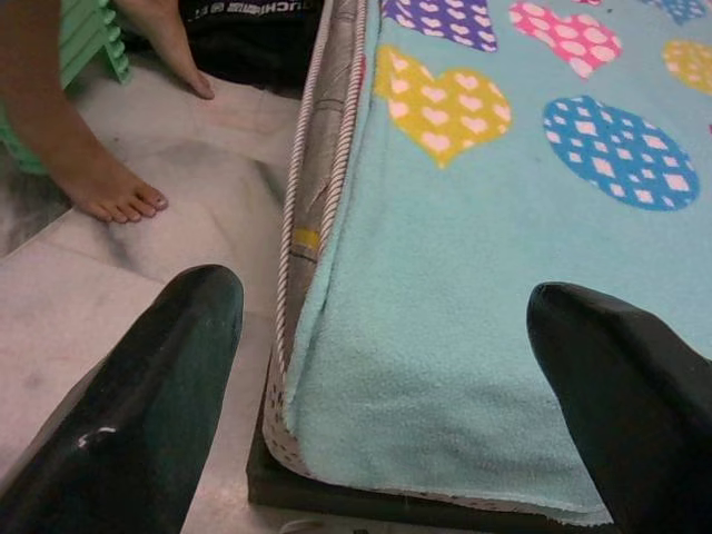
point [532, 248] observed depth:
0.278 metres
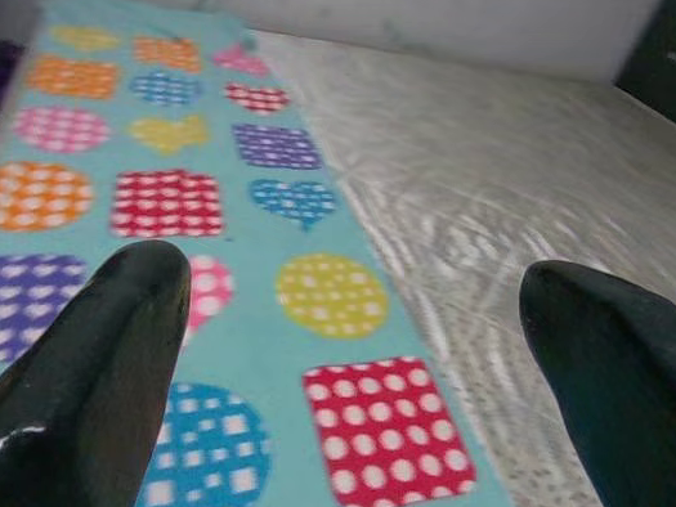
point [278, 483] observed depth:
0.421 metres
